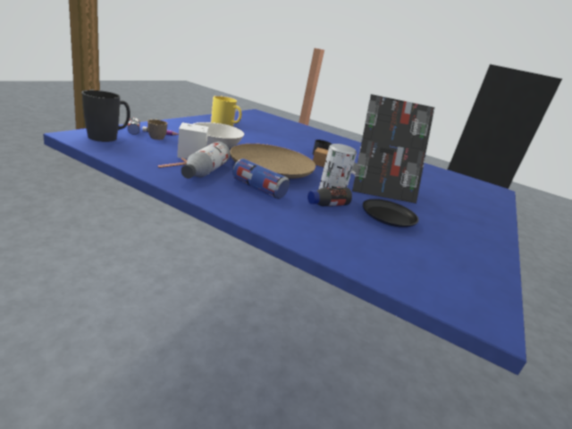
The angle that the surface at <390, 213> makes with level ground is 1 degree.
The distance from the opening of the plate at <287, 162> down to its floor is 3 cm.
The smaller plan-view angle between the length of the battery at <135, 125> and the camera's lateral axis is 72 degrees.
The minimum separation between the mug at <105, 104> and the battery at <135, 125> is 2 cm.
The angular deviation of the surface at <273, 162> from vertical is 88 degrees.
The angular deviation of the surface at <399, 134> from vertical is 25 degrees.
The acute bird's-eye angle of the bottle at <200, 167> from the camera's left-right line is 76 degrees.
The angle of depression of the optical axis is 26 degrees.
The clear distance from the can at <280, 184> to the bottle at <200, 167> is 4 cm.
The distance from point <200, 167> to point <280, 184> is 18 cm.
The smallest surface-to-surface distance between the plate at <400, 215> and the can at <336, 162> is 5 cm.
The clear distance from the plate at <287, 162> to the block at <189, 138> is 6 cm.
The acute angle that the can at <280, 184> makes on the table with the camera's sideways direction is 36 degrees.
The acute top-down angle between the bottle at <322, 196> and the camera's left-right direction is 28 degrees.
